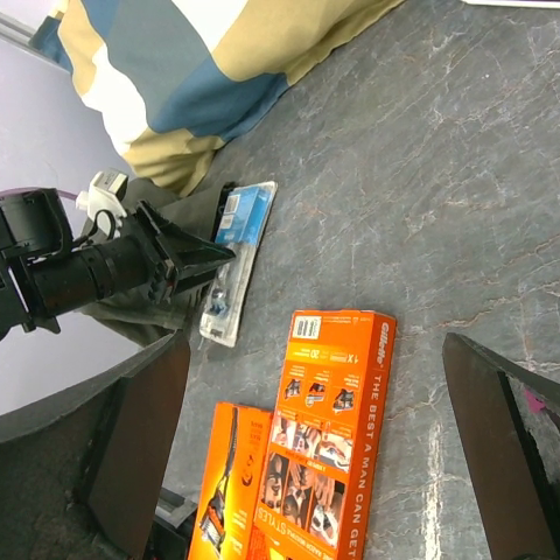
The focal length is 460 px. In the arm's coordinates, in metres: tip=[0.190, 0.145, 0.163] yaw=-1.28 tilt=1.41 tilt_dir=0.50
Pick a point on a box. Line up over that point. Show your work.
Box: at (316, 489)
Spot straight below the gripper: (545, 399)
Error right in the picture: about -0.158 m
Error up in the picture: about -0.040 m
Picture right, in the arm's axes = (cos(yaw), sin(yaw)) = (cos(-1.28), sin(-1.28)) = (0.287, -0.958)
Picture up, in the arm's axes = (-sin(yaw), cos(yaw)) = (0.958, 0.287)
Move = error right * picture right + error up * picture up = -0.158 * (0.287, -0.958) + (-0.040) * (0.958, 0.287) = (-0.084, 0.140) m
Target = tip + move = (0.190, 0.145) + (-0.084, 0.140) = (0.106, 0.285) m
Length of the move = sqrt((-0.084)^2 + 0.140^2) = 0.163 m
Lined up to begin with (within 0.02 m)? 0.163 >= 0.02, so no
